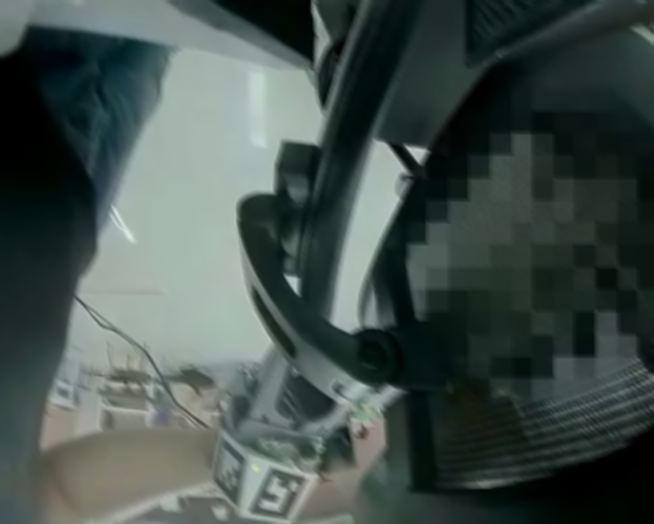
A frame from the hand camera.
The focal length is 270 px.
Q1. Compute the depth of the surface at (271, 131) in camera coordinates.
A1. Its depth is about 124.1 centimeters.

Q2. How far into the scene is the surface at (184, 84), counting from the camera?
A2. That's 99.5 centimeters.

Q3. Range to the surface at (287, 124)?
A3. Maybe 121.3 centimeters.

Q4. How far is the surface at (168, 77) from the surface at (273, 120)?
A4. Close to 49.9 centimeters.

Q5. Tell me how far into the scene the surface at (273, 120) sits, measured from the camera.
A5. Somewhere near 119.2 centimeters.

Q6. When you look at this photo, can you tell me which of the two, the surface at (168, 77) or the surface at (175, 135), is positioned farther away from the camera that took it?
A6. the surface at (175, 135)

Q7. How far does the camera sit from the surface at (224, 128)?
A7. 120.0 centimeters.

